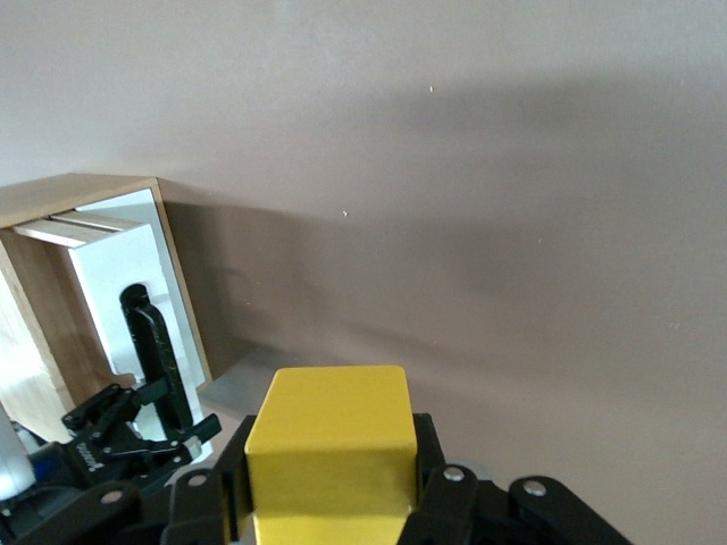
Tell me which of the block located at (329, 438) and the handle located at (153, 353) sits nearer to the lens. the block
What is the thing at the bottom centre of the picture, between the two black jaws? It is a yellow block with rounded edges.
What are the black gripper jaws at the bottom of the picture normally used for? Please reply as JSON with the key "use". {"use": "gripping and holding objects"}
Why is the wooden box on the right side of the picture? It's actually on the left side.
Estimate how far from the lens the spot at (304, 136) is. 44.7 cm
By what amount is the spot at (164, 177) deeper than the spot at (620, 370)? 22.6 cm
